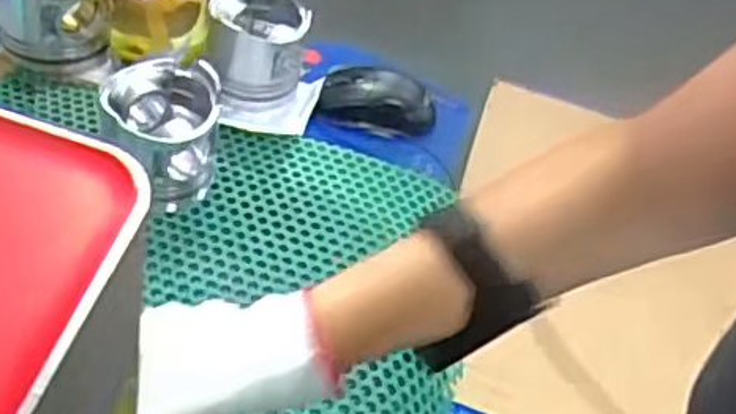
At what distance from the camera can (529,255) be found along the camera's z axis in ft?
1.489

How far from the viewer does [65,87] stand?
786 mm

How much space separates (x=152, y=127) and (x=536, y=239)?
0.374 metres

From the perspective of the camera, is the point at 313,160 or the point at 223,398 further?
the point at 313,160

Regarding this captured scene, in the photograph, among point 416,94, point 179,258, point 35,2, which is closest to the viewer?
point 179,258

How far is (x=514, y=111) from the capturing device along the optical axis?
1.809 meters

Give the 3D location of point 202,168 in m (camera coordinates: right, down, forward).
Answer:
(-0.131, -0.031, 0.699)

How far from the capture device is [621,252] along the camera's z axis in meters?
0.461

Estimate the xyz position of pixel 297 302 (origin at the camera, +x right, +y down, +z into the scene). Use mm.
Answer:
(-35, 47, 446)

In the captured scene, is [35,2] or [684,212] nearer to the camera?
[684,212]

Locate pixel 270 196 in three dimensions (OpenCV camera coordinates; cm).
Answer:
(-8.1, -0.9, 74.3)

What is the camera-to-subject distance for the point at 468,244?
0.446m

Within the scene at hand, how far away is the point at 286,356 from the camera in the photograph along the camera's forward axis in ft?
1.401

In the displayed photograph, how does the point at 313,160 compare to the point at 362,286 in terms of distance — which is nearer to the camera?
the point at 362,286

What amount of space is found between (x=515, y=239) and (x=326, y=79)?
449 mm

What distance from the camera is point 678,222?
44.8cm

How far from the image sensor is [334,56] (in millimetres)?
936

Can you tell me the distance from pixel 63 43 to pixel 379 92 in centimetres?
30.2

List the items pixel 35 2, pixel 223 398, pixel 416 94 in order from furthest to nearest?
1. pixel 416 94
2. pixel 35 2
3. pixel 223 398

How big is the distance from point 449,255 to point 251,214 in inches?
12.27

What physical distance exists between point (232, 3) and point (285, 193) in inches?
8.15

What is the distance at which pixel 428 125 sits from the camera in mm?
862
